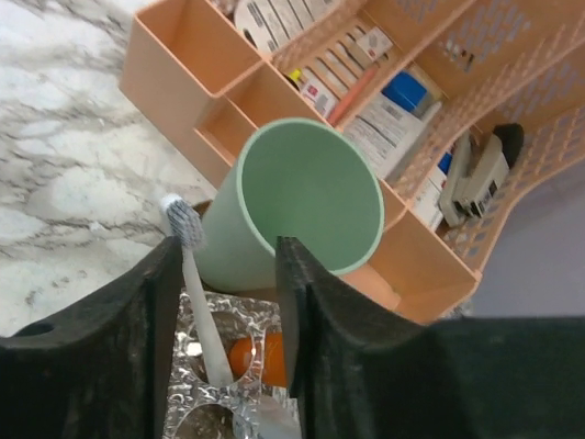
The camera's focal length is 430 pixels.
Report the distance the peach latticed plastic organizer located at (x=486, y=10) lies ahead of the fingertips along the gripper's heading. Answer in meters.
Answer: 0.345 m.
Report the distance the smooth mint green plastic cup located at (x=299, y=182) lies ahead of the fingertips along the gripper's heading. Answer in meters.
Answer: 0.100 m.
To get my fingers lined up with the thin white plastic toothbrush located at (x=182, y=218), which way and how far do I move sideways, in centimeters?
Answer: 1.7 cm left.
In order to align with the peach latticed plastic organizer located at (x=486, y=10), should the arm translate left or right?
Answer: Right.
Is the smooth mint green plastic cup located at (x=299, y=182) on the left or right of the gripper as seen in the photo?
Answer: Right.
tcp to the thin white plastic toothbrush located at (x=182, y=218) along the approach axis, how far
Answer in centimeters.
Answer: 1.3 cm.
